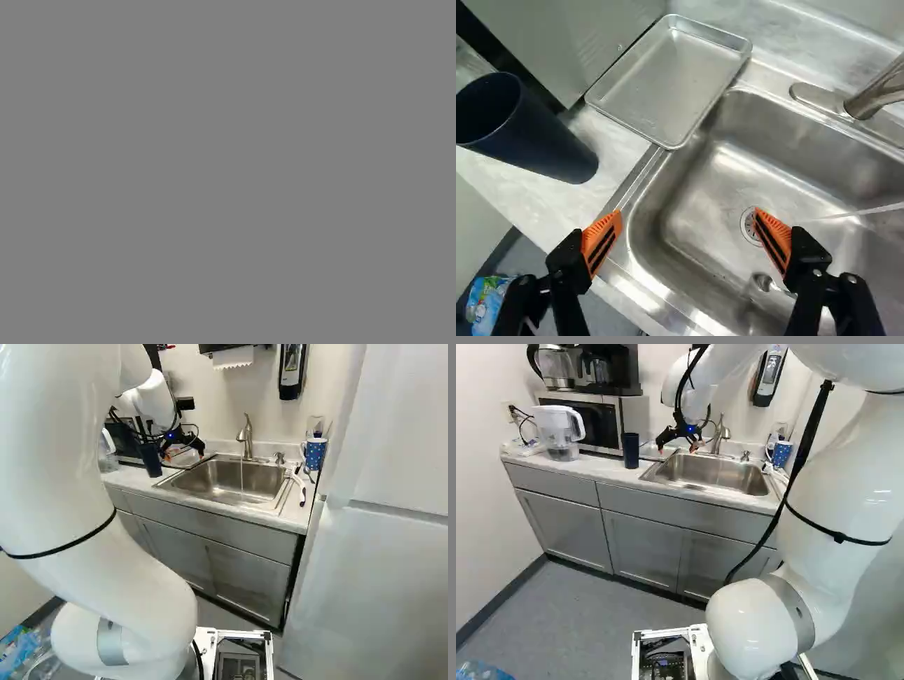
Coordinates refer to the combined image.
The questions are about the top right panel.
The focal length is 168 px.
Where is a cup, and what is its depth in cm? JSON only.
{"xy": [534, 136], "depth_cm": 18.0}
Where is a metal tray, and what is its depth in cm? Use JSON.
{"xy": [673, 77], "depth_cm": 37.9}
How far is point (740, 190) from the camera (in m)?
0.507
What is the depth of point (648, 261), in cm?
27.7
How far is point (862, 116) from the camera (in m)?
0.309
